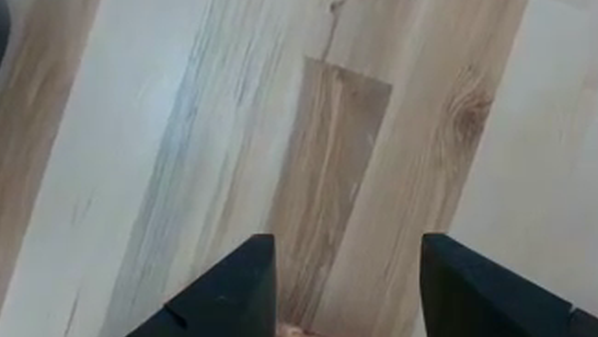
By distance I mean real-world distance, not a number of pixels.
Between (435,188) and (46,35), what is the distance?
18.0cm

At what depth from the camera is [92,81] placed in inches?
9.99

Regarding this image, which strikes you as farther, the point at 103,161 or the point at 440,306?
the point at 103,161

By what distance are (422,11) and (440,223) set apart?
0.303 feet

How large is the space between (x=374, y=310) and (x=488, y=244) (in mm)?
58

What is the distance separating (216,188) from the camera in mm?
258

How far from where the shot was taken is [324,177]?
0.26 m

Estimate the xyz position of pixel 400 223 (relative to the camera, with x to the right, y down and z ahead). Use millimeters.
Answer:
(44, 24, 262)

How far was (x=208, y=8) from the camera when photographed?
0.834 ft

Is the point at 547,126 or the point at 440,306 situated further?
the point at 547,126

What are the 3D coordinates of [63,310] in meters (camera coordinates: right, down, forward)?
(-0.102, 0.061, 0.258)

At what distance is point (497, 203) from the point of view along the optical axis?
0.862 ft

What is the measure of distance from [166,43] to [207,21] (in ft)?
0.07

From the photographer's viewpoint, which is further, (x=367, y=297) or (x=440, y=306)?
(x=367, y=297)

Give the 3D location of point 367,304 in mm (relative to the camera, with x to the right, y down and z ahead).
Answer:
(30, 60, 263)

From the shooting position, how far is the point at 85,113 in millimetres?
254

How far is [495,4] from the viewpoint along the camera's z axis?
259mm

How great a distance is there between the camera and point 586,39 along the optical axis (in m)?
0.26

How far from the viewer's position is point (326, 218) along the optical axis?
0.26m

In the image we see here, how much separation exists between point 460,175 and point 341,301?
0.08 m

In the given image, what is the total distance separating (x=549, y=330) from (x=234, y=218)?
0.20 metres
